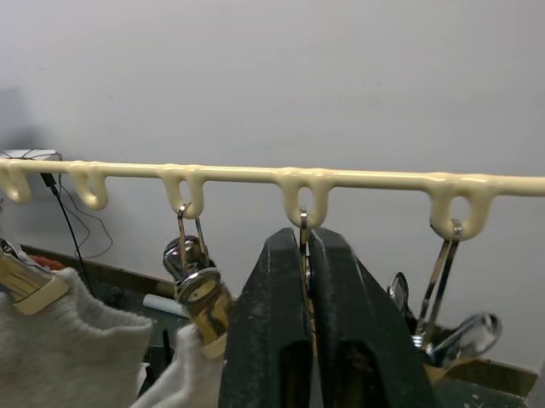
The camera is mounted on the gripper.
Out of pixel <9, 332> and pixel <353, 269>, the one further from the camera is pixel <9, 332>.
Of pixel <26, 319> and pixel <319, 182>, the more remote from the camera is pixel <26, 319>.
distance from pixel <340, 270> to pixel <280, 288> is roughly 0.015 m
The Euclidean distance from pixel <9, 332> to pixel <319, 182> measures 0.156 m.
